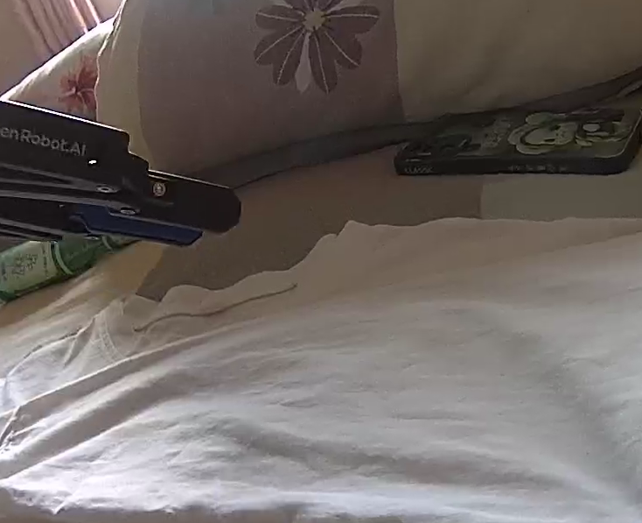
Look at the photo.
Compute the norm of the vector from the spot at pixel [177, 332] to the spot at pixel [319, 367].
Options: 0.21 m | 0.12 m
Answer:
0.12 m
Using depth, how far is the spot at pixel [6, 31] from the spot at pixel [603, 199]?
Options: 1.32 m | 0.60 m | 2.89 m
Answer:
2.89 m
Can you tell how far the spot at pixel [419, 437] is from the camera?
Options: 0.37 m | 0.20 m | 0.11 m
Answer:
0.20 m
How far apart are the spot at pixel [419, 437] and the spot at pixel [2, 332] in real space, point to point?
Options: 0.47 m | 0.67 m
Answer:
0.47 m
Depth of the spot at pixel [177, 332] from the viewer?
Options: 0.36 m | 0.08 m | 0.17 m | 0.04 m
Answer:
0.36 m
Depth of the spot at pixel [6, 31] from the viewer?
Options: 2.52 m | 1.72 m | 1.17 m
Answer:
2.52 m
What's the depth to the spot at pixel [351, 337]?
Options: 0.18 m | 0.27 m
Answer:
0.27 m
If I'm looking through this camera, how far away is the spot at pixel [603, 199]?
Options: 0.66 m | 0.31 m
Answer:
0.31 m
